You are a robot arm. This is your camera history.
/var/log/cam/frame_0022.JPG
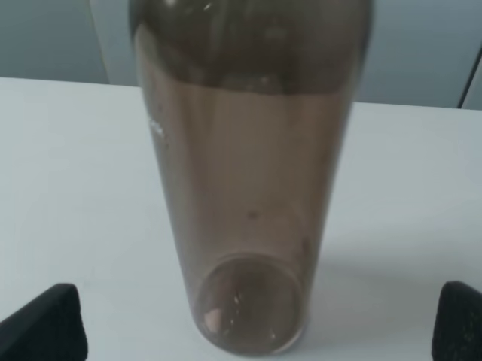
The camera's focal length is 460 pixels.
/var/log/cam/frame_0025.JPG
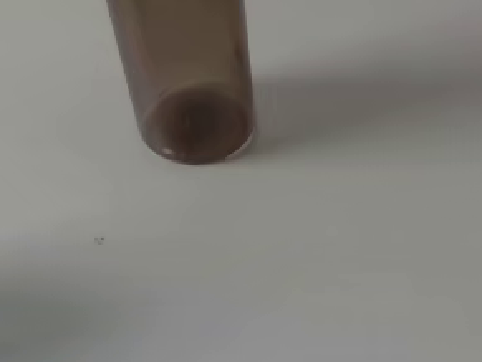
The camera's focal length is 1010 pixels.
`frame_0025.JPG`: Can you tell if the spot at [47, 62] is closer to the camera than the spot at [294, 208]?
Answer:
no
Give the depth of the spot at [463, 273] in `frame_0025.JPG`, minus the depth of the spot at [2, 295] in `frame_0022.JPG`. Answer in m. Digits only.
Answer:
0.204
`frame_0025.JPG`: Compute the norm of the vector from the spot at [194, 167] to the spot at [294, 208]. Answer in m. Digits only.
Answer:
0.057
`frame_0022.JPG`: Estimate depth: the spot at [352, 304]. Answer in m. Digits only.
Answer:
0.255
